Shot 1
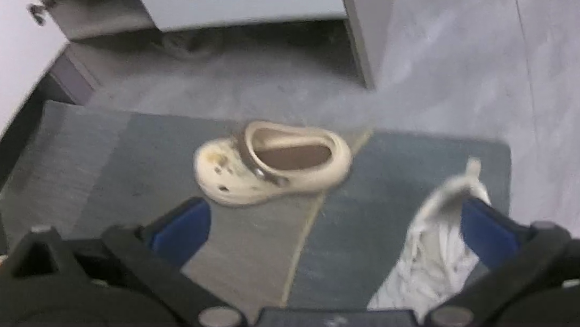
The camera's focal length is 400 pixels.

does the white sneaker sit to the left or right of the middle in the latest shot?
right
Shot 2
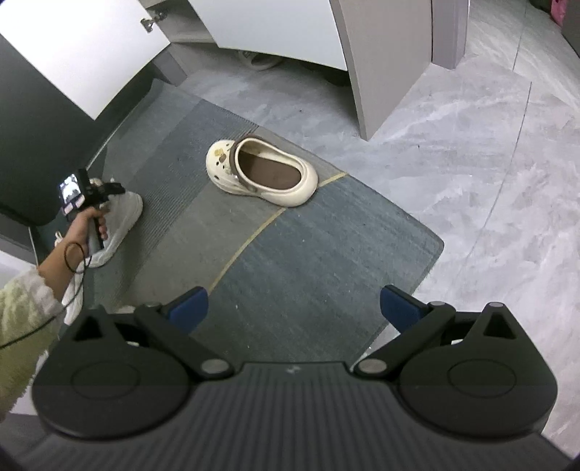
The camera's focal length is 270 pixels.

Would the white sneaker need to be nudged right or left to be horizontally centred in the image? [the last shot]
right
